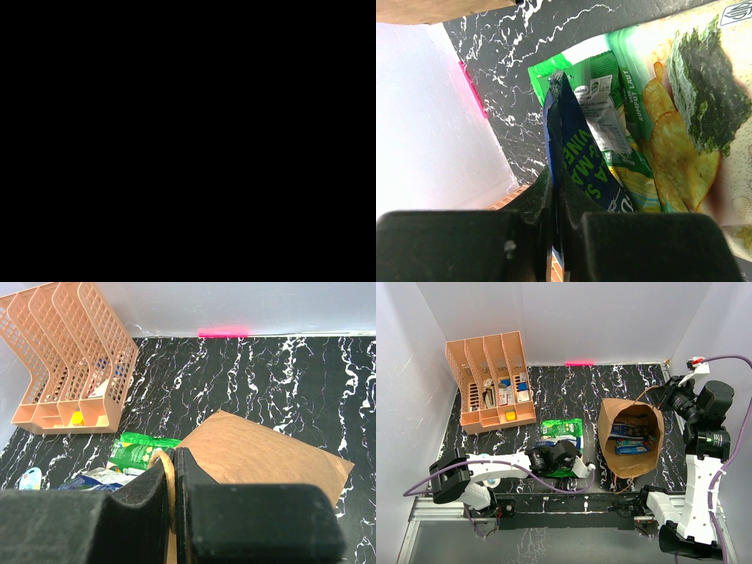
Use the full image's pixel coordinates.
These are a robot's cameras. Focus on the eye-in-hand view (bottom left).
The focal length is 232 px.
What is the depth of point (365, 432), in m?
0.467
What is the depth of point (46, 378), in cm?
79.3
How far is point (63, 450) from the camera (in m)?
0.695
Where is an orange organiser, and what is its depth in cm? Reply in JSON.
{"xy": [70, 358], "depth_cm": 71.8}
